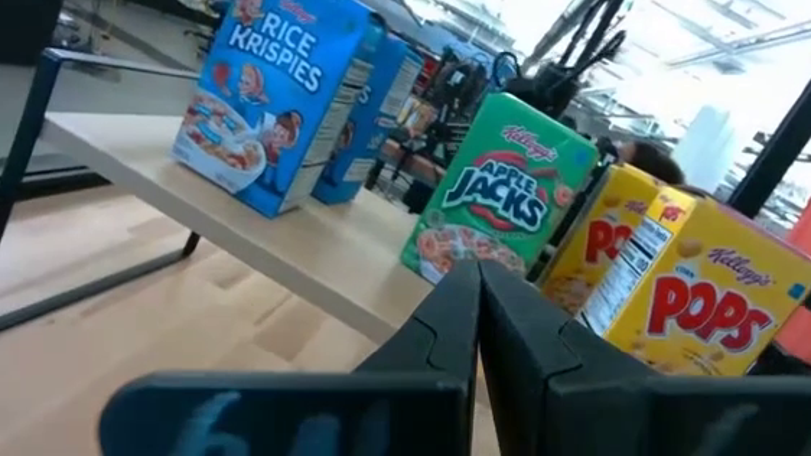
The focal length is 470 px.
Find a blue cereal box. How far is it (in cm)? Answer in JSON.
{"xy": [286, 68], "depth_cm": 24.7}
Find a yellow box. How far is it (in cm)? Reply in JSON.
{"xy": [706, 283], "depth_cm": 23.4}
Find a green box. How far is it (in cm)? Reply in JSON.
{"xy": [524, 162], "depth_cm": 27.5}
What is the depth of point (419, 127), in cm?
210.8
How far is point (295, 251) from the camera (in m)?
0.247
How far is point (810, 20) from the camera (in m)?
3.524
